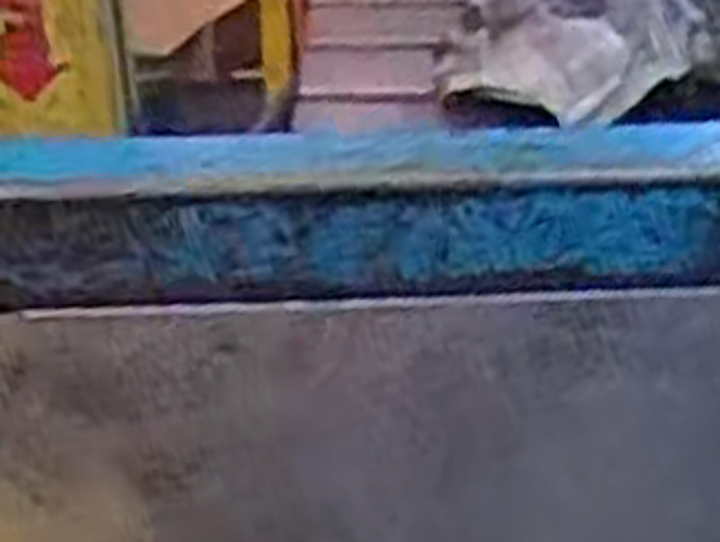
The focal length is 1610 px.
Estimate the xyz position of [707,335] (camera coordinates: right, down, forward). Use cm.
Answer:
(11.3, 2.1, 52.0)

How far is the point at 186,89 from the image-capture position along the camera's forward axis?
221.9cm

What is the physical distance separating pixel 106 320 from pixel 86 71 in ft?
0.64

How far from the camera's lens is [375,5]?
1.21m

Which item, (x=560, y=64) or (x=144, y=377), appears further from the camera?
(x=560, y=64)

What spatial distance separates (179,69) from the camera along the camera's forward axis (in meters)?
2.19

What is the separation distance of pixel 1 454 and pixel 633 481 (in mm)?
210

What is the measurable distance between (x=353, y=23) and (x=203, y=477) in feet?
2.27

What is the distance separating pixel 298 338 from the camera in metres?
0.51

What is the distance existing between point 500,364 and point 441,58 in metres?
0.56

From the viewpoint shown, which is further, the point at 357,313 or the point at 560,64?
the point at 560,64

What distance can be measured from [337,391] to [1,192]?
0.397 feet

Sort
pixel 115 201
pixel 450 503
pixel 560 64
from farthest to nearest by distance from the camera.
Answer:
1. pixel 560 64
2. pixel 450 503
3. pixel 115 201

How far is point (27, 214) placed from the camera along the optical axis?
1.591 ft

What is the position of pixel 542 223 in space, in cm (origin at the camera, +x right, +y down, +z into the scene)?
(5.6, -1.5, 49.6)

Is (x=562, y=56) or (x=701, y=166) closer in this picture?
(x=701, y=166)

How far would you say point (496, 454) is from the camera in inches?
21.10

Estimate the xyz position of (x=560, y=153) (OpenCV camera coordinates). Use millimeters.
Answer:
(62, -36, 503)

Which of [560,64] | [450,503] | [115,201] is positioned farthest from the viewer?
[560,64]

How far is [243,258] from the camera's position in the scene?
496 millimetres

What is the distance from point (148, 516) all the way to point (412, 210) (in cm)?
14.1

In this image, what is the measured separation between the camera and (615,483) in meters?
0.55

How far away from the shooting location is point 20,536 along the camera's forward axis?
54.1cm
